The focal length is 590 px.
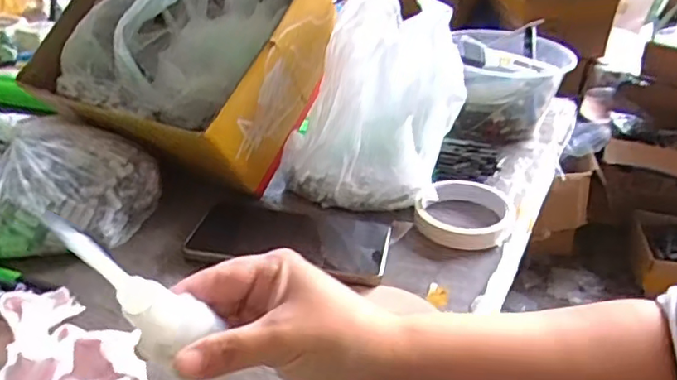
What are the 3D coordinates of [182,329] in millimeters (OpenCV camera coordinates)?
(-73, 66, 282)

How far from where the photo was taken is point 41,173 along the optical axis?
0.470m

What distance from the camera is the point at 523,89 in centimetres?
64.6

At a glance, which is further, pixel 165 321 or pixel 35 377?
pixel 35 377

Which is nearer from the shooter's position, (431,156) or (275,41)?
(275,41)

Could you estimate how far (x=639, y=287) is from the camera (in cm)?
154.6

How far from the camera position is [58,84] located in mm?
536

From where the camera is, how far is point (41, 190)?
0.462 meters

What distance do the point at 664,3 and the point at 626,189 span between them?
0.886 metres

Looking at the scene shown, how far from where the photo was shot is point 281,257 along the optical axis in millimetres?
331

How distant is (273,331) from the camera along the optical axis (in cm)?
29.5

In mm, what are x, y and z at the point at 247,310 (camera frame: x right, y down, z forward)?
(-51, 68, 338)

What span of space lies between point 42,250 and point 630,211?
1503 mm

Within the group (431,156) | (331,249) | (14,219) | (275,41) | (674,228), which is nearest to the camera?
(14,219)

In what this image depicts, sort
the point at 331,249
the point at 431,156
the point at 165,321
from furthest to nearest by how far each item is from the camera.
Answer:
the point at 331,249 > the point at 431,156 > the point at 165,321

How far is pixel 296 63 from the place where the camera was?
0.531m

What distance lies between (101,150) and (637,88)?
1.564 meters

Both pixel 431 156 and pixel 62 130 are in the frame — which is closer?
pixel 62 130

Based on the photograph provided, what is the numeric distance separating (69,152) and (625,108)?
1.542 meters

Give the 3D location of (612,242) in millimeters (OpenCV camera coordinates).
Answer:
(753, 146, 1604)

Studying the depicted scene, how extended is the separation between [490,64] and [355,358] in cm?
43.8

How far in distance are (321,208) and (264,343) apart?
26.9cm

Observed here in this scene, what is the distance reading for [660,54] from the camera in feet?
6.189
